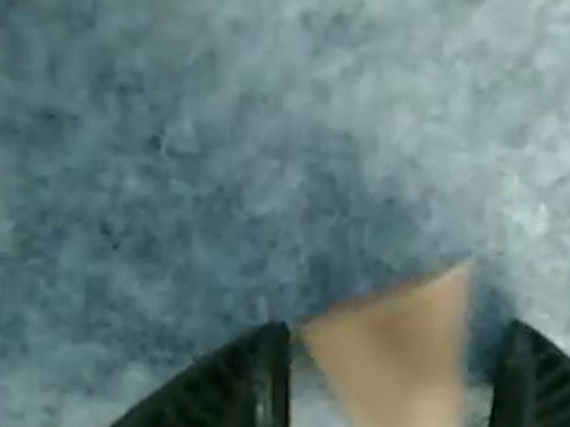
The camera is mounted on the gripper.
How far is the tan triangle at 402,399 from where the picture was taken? Maybe 5 inches.
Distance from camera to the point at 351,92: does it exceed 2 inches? yes
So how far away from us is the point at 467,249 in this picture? Somewhere near 5 inches.
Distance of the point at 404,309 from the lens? It's roughly 5 inches from the lens.
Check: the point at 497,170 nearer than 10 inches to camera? yes
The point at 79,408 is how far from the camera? Approximately 5 inches.
